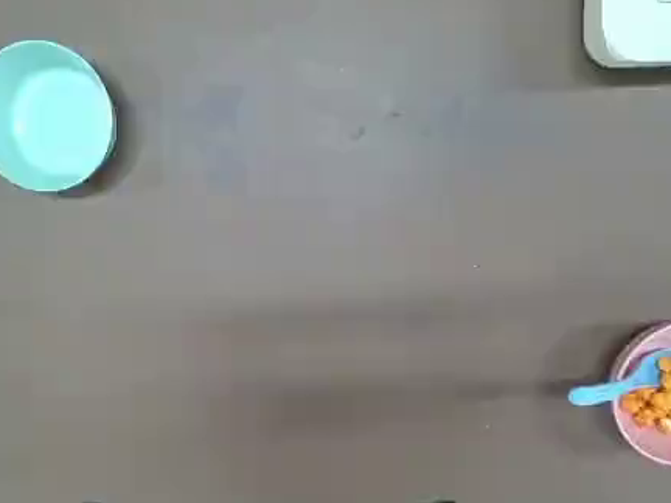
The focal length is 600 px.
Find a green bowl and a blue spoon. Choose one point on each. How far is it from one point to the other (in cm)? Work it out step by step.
Green bowl: pixel (42, 106), depth ≈ 53.5 cm
Blue spoon: pixel (650, 374), depth ≈ 55.6 cm
Gap across the image ≈ 60.6 cm
Depth gap = 55.6 - 53.5 = 2.1 cm
Total distance = √(gap across the image² + depth gap²) = √(60.6² + 2.1²) = 60.6 cm
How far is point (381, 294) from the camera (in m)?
0.57
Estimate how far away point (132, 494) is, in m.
0.62
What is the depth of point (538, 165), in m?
0.54
